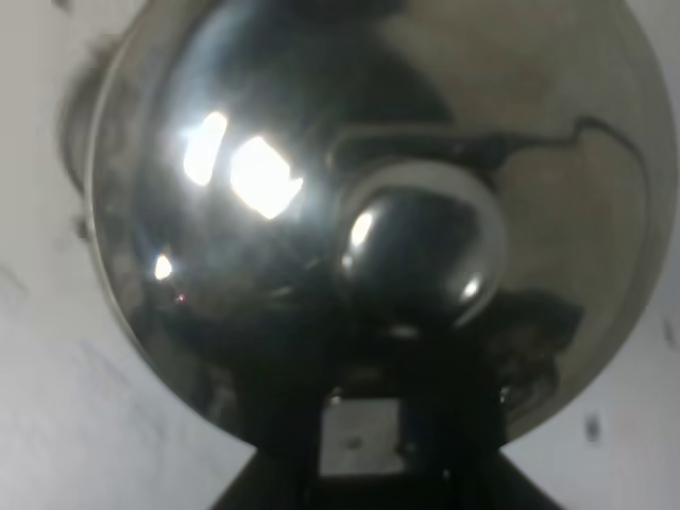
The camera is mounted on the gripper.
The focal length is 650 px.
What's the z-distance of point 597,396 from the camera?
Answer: Depth: 30.9 centimeters.
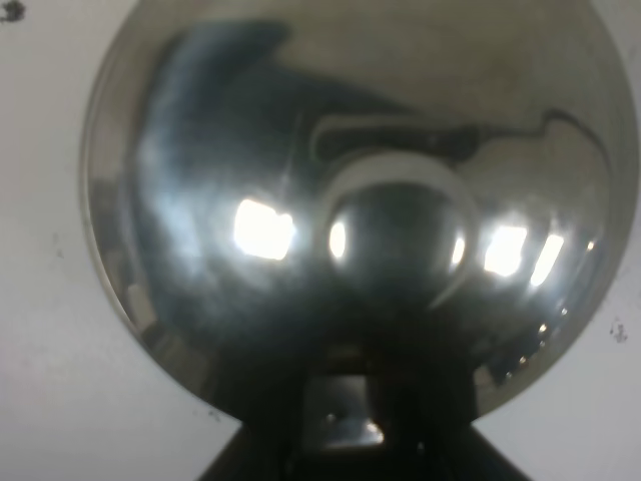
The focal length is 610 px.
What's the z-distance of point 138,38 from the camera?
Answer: Depth: 17.7 centimeters.
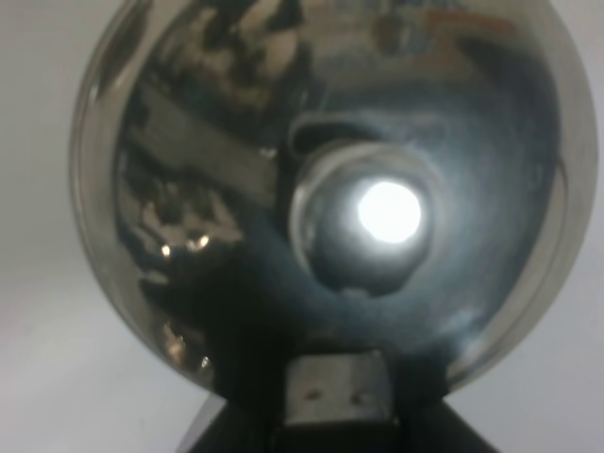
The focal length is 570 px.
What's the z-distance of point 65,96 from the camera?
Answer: Depth: 17.1 centimeters.
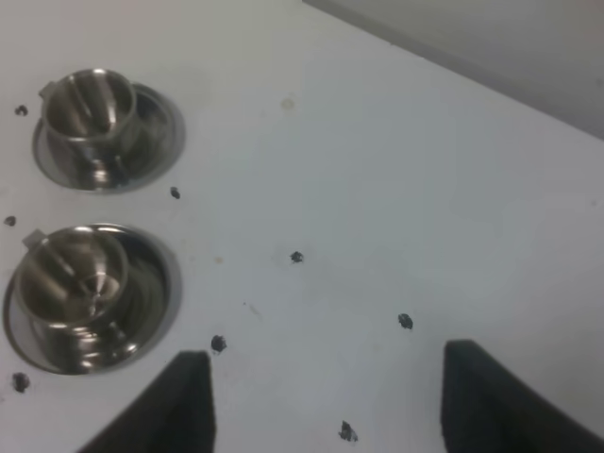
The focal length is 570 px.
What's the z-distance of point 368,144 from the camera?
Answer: Depth: 40.1 centimeters.
